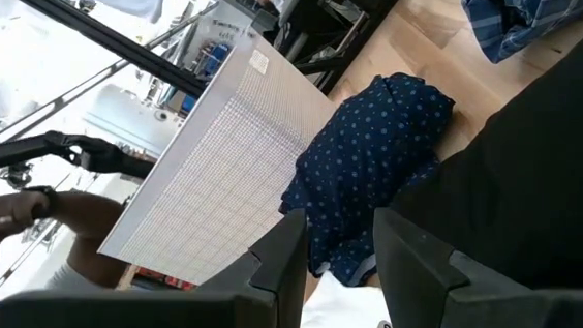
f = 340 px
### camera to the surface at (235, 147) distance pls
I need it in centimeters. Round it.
40 cm.

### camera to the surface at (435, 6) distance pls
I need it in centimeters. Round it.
48 cm.

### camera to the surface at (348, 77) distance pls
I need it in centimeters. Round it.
68 cm.

